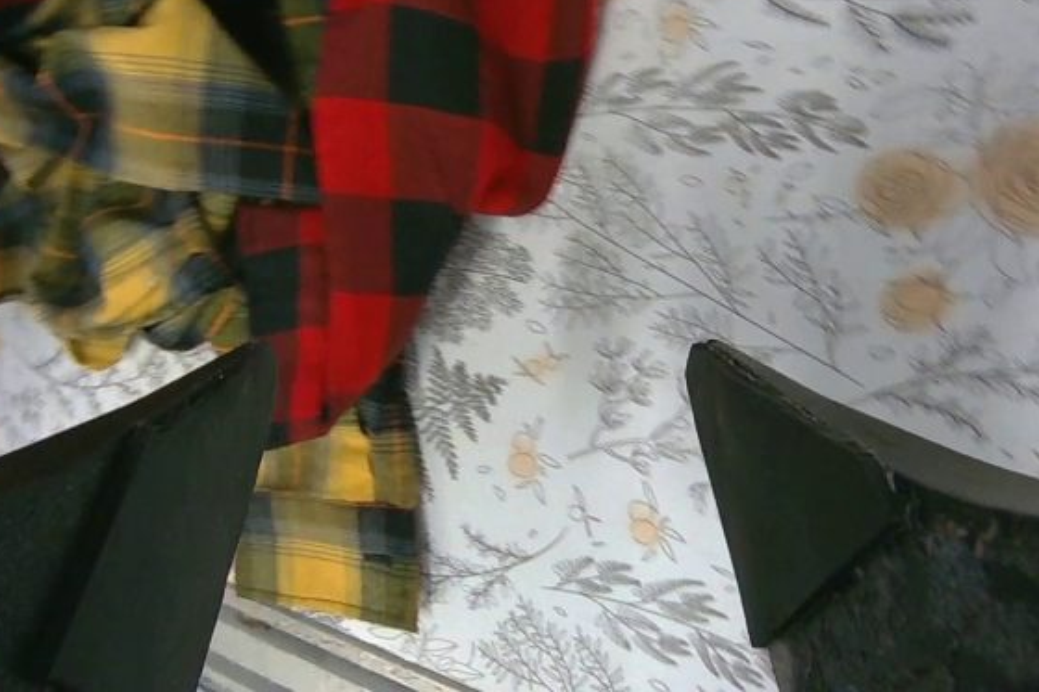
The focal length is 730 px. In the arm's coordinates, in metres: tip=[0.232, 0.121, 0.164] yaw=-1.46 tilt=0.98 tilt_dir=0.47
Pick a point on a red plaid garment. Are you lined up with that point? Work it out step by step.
Red plaid garment: pixel (461, 25)
Going straight down, the gripper lands at: (674, 308)
Error right in the image ≈ -0.074 m
Error up in the image ≈ 0.114 m
Image right, in the arm's axes = (cos(yaw), sin(yaw)) = (cos(-1.46), sin(-1.46)) = (0.111, -0.994)
Image up, in the arm's axes = (-sin(yaw), cos(yaw)) = (0.994, 0.111)
Move = error right × image right + error up × image up = -0.074 × (0.111, -0.994) + 0.114 × (0.994, 0.111) = (0.105, 0.086) m
Target = tip + move = (0.232, 0.121) + (0.105, 0.086) = (0.337, 0.207) m
Distance to move = √(0.105² + 0.086²) = 0.136 m
Lined up (within 0.02 m)? 0.136 ≥ 0.02, so no
